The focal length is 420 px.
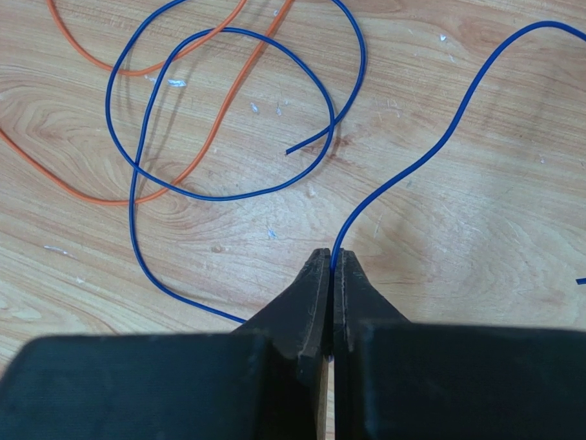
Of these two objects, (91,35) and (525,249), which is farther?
(91,35)

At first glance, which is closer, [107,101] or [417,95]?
[417,95]

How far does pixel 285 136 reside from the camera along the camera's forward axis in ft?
0.591

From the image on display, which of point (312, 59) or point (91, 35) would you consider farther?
point (91, 35)

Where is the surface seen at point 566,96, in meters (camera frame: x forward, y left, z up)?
(0.150, -0.106, 0.048)

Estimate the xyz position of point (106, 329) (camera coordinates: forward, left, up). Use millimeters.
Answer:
(214, 91, -54)

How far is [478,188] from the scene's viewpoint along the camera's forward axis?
6.39 inches

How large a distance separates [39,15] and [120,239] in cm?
11.1

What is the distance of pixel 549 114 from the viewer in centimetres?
15.3

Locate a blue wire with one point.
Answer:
(452, 127)

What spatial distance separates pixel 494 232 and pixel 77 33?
20.7 cm

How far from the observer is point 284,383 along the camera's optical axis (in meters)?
0.047

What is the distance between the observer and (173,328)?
8.04 inches

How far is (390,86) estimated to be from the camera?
0.167 meters

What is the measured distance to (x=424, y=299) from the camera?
0.567 ft

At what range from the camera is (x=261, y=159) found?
0.604 feet

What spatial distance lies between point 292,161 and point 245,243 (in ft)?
0.139

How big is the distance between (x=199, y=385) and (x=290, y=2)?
0.175m
